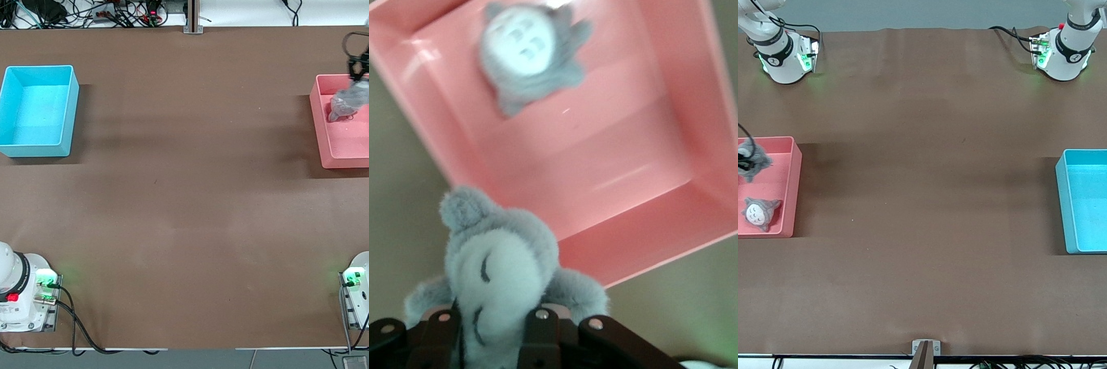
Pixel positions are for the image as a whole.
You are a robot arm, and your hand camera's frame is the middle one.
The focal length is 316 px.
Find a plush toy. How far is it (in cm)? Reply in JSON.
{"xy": [500, 275], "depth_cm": 12.2}
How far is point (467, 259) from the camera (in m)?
0.131
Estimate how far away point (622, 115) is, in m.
0.356
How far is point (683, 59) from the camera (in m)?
0.289
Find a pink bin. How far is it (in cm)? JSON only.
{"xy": [682, 222], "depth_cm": 34.1}
